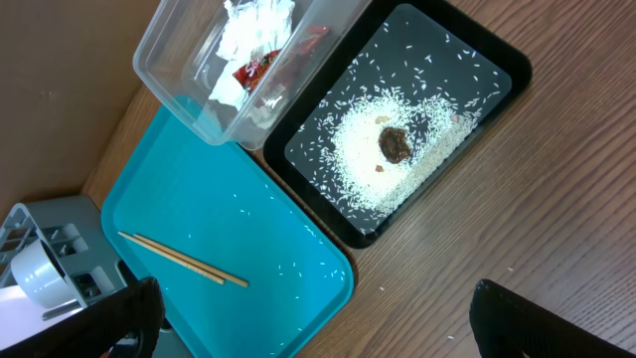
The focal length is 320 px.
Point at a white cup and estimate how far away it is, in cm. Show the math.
Location: (36, 269)
Edge pixels: (23, 248), (56, 305)
Apparent size = sqrt((56 - 23)**2 + (305 - 248)**2) = 66 px
Real size ~ 10.2 cm
Distance = focal length * real size / apparent size = 320 * 10.2 / 66 = 49.5 cm
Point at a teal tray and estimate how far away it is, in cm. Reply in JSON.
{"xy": [195, 197], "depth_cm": 51.2}
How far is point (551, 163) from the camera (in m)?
0.337
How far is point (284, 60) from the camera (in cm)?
34.8
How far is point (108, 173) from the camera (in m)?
0.592
